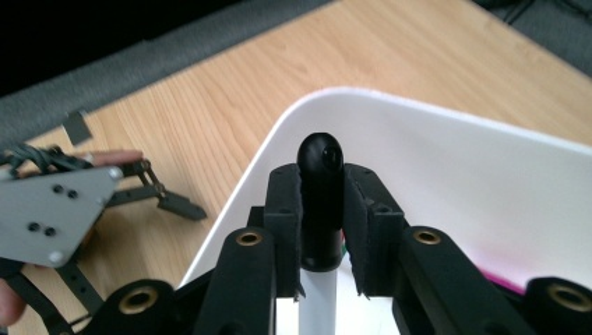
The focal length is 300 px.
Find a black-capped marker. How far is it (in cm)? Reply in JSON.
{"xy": [320, 173], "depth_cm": 9.6}
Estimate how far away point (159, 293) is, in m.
0.059
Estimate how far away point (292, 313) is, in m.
0.223
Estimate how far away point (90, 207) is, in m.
0.169
